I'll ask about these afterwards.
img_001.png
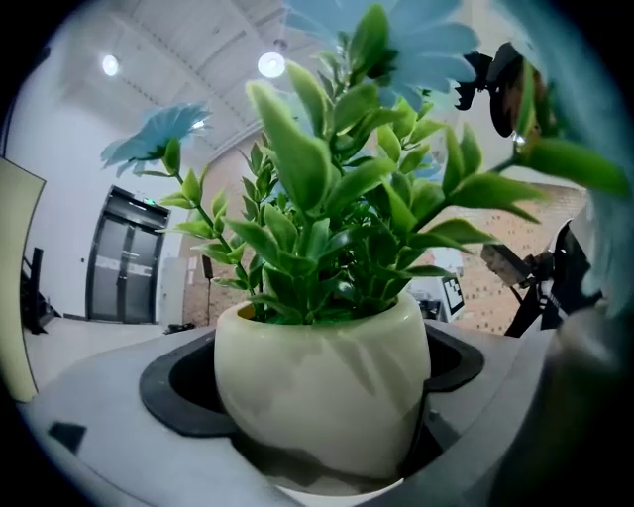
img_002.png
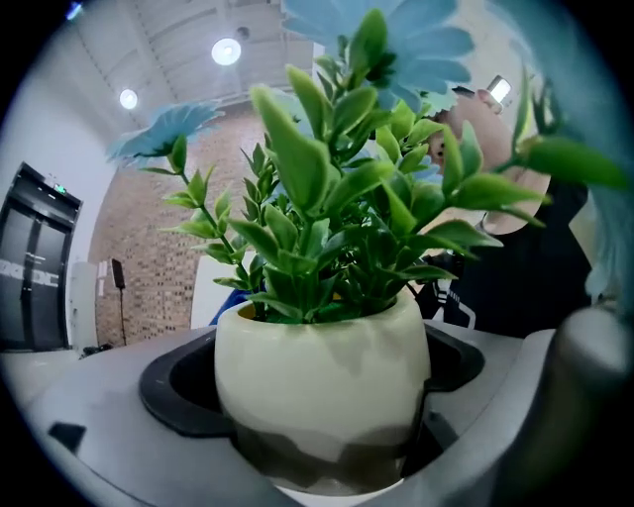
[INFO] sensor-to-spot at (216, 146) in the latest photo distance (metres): 1.98
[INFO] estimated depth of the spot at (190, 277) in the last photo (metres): 1.44
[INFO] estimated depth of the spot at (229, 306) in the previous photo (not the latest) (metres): 2.19
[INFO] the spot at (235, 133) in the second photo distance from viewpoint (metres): 2.08
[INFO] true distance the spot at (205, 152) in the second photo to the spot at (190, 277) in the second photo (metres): 2.13
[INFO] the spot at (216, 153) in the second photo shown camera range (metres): 1.93
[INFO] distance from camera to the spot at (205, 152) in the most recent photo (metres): 1.92
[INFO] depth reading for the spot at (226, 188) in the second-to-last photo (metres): 3.11
